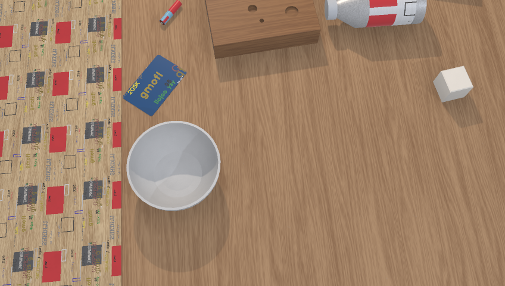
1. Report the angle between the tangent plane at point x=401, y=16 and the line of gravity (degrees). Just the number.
20
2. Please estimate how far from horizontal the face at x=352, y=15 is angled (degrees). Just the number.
65
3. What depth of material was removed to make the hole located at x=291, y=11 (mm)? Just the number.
4
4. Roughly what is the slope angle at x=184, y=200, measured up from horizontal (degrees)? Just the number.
46
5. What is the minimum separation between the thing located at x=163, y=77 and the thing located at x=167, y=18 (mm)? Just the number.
51
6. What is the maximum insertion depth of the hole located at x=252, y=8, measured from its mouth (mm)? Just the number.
5
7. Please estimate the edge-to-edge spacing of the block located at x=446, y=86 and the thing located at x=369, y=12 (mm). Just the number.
87
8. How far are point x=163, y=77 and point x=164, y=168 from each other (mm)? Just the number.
142
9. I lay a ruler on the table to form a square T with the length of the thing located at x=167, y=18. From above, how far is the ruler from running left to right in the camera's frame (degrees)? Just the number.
32
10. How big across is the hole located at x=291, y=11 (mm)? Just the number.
20
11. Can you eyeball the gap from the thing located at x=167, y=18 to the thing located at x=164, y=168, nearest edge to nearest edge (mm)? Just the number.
183
